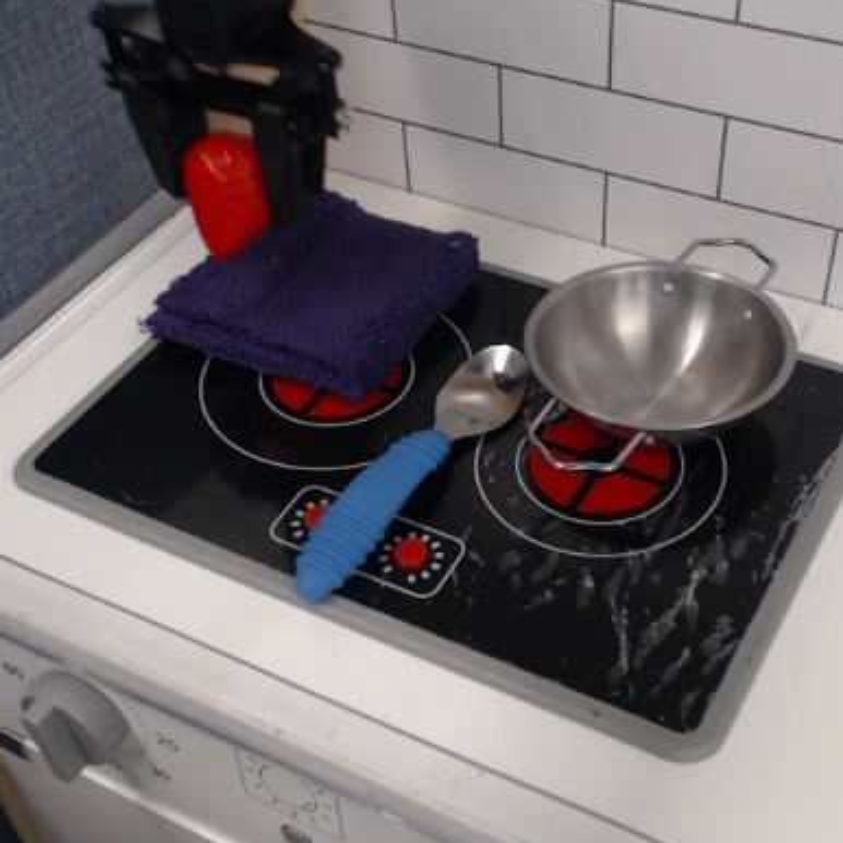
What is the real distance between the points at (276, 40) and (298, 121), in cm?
2.8
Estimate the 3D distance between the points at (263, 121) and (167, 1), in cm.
5.0
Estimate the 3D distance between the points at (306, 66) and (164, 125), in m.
0.075
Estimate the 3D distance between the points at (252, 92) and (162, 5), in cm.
4.1
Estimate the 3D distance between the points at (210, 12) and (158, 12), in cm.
2.3
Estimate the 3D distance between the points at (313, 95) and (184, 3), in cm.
5.2
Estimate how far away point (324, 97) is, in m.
0.459
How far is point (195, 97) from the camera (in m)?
0.483
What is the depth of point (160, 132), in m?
0.492
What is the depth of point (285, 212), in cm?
48.9
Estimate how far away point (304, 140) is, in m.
0.474
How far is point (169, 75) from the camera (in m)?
0.484
